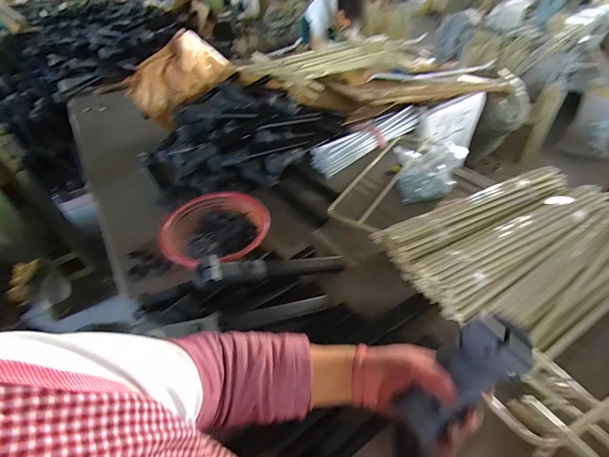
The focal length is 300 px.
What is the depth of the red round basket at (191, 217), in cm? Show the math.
Edge pixels: (158, 240), (270, 217)
Real size ≈ 35.3 cm
Size in the image = √((270 − 158)² + (240 − 217)²) = 114 px
Depth = focal length × real size / size in the image = 300 × 35.3 / 114 = 92.9 cm
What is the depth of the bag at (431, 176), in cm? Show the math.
Edge pixels: (393, 151), (468, 151)
Real size ≈ 27.6 cm
Size in the image = 468 − 393 = 75 px
Depth = focal length × real size / size in the image = 300 × 27.6 / 75 = 110.4 cm
